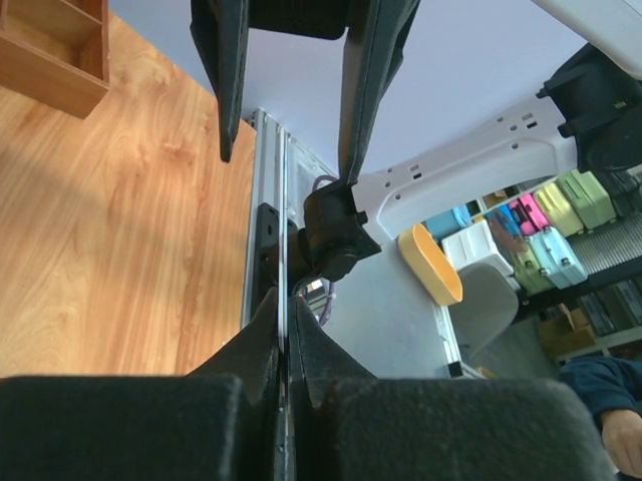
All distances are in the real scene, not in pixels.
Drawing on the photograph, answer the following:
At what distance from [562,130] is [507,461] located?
0.40 m

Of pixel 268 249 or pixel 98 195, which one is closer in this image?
pixel 98 195

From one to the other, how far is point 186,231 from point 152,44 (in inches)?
11.68

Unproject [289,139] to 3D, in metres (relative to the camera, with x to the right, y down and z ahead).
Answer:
(-0.056, -0.175, 0.751)

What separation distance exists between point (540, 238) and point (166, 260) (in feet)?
13.16

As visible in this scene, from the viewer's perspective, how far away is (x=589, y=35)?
0.978ft

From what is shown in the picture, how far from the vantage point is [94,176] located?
1.276 ft

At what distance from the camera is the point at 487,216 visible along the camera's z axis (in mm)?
4103

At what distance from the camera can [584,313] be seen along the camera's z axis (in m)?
4.73

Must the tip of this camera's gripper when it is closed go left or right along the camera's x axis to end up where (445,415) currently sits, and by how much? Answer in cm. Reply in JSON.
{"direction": "right", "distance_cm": 2.1}

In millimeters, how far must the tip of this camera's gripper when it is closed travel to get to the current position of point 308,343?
53

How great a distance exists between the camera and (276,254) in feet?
1.71

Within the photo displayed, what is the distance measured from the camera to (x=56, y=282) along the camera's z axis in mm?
317

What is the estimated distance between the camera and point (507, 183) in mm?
410

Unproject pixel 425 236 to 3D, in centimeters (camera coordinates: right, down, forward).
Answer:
(22.6, -0.8, 96.4)

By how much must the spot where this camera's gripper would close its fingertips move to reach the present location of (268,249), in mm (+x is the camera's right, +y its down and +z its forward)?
(-55, -9, 386)

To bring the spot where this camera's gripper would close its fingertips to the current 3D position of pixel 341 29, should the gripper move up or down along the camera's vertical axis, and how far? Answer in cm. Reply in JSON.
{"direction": "up", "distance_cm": 10.7}

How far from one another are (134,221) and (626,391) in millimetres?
886

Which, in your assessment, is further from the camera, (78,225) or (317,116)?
(317,116)

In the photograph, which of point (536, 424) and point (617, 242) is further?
point (617, 242)

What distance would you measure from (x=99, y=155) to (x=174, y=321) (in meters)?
0.18

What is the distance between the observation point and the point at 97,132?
415 millimetres

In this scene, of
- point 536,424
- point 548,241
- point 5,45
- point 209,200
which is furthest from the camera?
point 548,241

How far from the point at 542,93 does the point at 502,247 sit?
3842 mm

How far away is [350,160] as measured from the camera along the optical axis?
0.432ft

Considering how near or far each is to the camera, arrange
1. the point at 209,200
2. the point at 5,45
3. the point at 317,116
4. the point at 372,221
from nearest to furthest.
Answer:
the point at 5,45 → the point at 372,221 → the point at 209,200 → the point at 317,116

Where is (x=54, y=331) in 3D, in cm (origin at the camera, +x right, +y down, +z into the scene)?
(-19.4, 6.6, 29.9)
